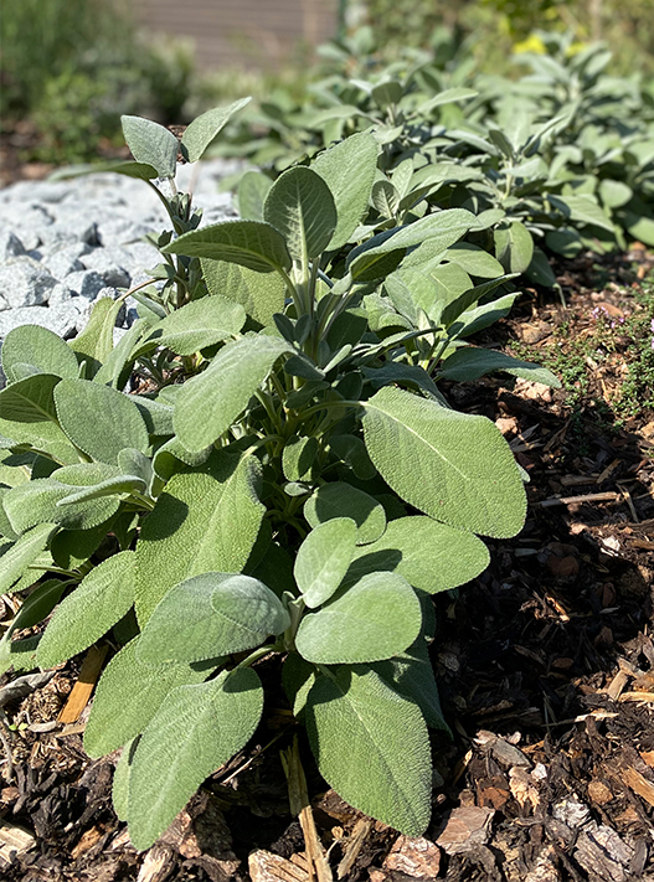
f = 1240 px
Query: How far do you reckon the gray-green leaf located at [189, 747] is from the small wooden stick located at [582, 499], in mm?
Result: ~298mm
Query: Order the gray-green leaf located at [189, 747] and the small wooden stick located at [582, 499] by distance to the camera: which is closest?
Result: The nearer one is the gray-green leaf.
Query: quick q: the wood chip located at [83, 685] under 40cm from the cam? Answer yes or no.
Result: no
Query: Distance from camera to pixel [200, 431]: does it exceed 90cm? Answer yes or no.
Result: no
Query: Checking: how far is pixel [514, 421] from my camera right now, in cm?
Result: The depth is 77.9cm.
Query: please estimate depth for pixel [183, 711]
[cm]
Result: I'd say 56.8cm.
